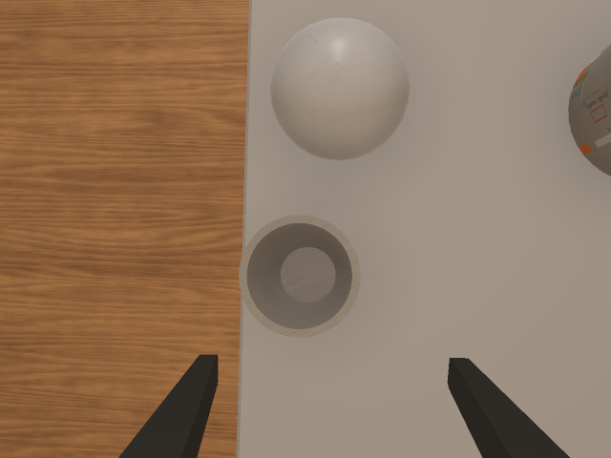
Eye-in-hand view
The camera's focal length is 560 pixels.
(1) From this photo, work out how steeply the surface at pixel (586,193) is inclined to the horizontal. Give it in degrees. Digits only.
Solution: 0
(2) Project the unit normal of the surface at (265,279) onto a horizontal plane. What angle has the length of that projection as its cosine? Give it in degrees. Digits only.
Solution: 15
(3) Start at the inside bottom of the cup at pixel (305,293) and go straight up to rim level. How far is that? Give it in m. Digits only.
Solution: 0.046
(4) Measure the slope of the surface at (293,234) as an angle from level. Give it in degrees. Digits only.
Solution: 78
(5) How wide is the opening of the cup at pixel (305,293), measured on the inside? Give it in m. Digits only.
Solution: 0.047
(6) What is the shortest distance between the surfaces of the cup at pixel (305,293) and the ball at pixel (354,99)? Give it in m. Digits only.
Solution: 0.031
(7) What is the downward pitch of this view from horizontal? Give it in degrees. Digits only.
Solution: 83
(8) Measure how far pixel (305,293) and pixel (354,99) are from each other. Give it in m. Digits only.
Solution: 0.108
